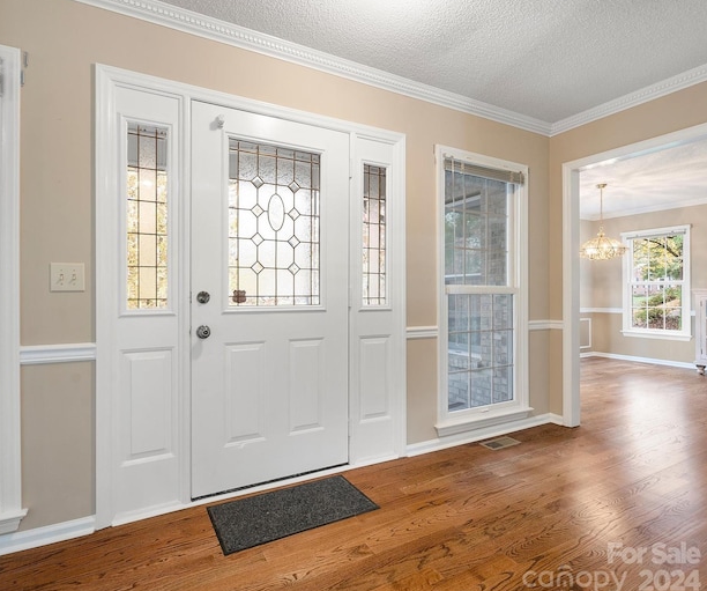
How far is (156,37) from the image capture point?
2.23 metres

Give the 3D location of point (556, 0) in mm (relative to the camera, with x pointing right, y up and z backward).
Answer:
(1034, 1501, -2163)

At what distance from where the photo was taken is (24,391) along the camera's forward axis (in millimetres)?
1924

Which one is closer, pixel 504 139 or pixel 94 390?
pixel 94 390

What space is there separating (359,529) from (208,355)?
119cm

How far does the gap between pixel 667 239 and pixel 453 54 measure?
243 inches

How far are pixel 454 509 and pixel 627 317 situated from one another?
667 centimetres

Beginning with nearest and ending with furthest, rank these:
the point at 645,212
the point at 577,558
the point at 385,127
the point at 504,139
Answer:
1. the point at 577,558
2. the point at 385,127
3. the point at 504,139
4. the point at 645,212

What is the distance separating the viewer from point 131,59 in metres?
2.16

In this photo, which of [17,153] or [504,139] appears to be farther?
[504,139]

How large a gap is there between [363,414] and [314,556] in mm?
1047

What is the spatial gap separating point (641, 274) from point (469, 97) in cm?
576

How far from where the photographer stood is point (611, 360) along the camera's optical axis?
291 inches

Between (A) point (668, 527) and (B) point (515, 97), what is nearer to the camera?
(A) point (668, 527)

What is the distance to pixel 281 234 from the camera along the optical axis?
256 cm

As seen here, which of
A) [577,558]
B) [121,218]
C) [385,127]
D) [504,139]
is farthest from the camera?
[504,139]

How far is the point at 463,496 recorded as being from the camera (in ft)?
7.75

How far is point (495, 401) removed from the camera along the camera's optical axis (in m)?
3.49

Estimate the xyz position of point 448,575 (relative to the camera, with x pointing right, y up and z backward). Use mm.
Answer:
(388, -1139, -1698)

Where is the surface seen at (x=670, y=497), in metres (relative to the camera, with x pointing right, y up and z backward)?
(1.77, -1.13, -2.32)

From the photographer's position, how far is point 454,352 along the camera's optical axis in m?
3.25

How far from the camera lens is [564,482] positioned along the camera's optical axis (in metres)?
2.53

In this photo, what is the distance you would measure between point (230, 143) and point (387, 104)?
1.15 meters
